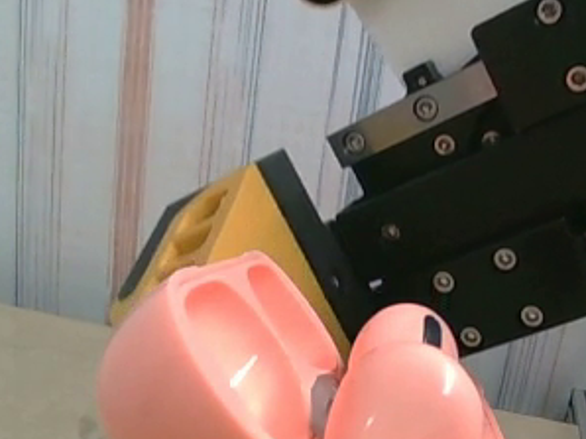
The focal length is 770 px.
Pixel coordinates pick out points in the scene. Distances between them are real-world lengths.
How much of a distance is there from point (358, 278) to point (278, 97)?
1.891ft

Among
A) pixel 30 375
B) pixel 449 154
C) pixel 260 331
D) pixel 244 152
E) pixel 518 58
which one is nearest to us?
pixel 260 331

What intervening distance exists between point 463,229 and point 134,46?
64.7 cm

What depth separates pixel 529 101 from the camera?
0.509ft

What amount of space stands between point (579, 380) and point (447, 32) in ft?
2.108

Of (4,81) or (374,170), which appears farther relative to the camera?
(4,81)

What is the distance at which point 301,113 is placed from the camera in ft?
2.431

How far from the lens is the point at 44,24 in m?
0.788

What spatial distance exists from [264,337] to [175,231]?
0.081 m

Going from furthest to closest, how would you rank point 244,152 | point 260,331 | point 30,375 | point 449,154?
point 244,152 → point 30,375 → point 449,154 → point 260,331

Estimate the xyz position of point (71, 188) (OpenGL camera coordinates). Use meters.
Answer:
(-0.221, 0.031, -0.823)

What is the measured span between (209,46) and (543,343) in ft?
1.417

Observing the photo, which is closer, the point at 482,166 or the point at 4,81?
the point at 482,166

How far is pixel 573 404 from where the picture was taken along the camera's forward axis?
71.2 centimetres

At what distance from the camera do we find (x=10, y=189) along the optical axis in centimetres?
84.2

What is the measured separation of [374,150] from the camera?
183mm

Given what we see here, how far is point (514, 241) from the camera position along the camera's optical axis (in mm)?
166

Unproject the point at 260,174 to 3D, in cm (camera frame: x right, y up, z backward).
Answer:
(-0.6, 0.9, -16.3)

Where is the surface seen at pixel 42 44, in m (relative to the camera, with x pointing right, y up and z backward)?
(-0.240, 0.170, -0.793)

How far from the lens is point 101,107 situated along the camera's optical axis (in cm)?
79.3

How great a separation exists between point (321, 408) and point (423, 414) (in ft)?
0.043

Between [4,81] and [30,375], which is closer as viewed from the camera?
[30,375]

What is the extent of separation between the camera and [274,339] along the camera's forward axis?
0.081m
